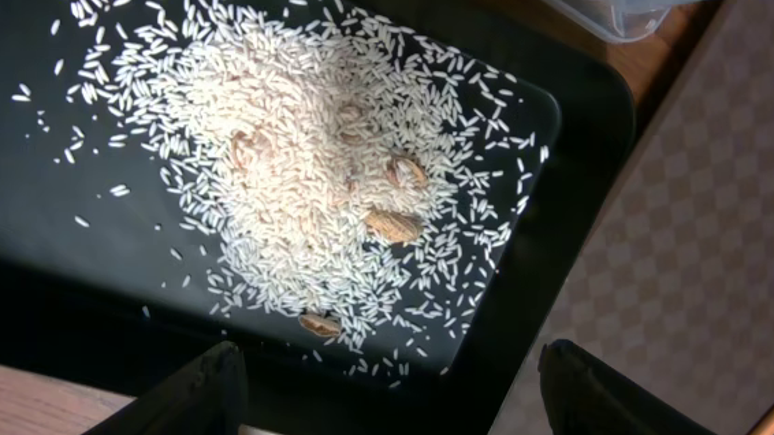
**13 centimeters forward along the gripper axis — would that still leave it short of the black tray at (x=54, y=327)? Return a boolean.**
false

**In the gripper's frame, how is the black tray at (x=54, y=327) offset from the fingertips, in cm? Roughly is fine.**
The gripper should go 14 centimeters to the left, 5 centimeters down and 7 centimeters forward.

